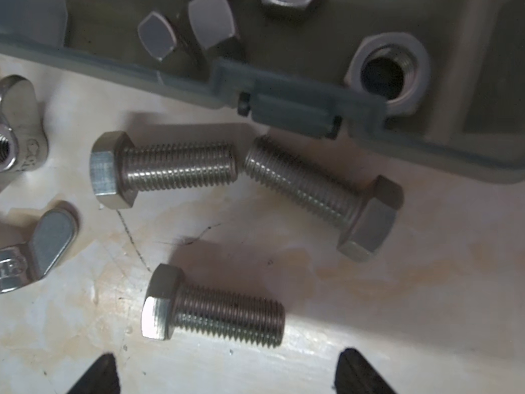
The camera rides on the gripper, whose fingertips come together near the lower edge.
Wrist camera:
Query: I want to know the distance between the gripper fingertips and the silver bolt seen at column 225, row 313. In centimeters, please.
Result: 2.8 centimeters
